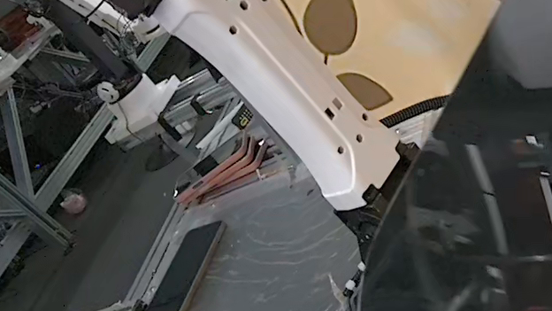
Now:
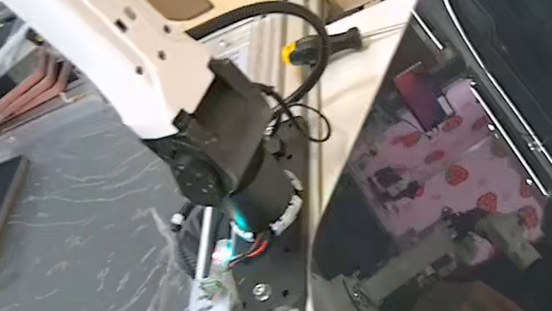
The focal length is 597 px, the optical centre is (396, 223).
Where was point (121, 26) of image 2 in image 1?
[329, 113]
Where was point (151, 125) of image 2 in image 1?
[345, 198]
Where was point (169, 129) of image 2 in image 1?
[359, 202]
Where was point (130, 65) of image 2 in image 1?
[333, 146]
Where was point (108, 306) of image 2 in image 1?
out of view
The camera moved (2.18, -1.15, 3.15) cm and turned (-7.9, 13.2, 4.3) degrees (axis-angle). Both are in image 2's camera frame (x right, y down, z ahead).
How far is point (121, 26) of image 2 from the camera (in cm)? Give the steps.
Same point in image 1: (329, 113)
Lens distortion: small, but non-square pixels can throw off triangulation
Estimated depth ≈ 37.4 cm
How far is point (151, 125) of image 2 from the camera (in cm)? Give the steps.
Same point in image 1: (345, 198)
Lens distortion: small, but non-square pixels can throw off triangulation
Estimated depth ≈ 40.8 cm
